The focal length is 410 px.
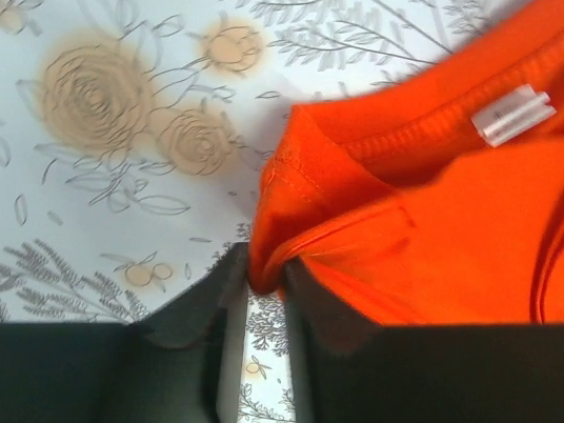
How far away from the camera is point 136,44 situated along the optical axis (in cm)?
14.9

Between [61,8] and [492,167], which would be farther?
[492,167]

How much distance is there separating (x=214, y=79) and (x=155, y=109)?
0.085ft

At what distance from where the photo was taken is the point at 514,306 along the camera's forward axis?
8.03 inches

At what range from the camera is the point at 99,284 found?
184 mm

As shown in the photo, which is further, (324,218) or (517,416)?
(324,218)

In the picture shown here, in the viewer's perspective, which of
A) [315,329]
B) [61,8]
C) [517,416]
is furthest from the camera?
[61,8]

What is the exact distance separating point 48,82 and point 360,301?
0.15 m

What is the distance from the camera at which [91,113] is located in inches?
6.13

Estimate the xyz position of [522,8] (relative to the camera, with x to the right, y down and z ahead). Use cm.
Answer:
(9.3, -7.9, 16.1)

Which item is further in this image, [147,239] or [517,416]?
[147,239]

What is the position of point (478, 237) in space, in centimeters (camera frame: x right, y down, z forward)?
(8.7, 1.1, 18.6)

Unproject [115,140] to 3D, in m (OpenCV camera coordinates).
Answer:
(-0.066, -0.028, 0.161)

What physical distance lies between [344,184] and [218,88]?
2.45 inches

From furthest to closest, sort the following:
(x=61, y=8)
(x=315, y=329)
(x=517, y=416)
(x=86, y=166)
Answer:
(x=86, y=166) > (x=61, y=8) > (x=315, y=329) > (x=517, y=416)

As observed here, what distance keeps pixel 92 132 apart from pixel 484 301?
19.1 cm

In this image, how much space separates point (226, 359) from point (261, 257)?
0.07m

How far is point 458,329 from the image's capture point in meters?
0.04

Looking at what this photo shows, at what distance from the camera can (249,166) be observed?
17.2 cm

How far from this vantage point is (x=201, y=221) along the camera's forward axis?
0.585 feet

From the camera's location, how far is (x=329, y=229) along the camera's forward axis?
0.16 meters

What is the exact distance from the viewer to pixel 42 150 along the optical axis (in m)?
0.16

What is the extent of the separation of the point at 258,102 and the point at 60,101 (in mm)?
76
